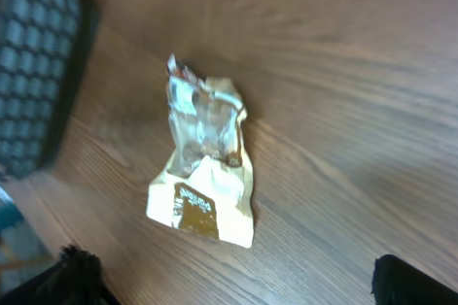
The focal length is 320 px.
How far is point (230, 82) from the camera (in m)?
0.388
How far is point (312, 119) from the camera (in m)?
0.340
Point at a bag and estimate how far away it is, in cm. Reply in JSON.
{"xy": [202, 179], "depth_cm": 36.7}
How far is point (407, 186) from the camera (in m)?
0.295
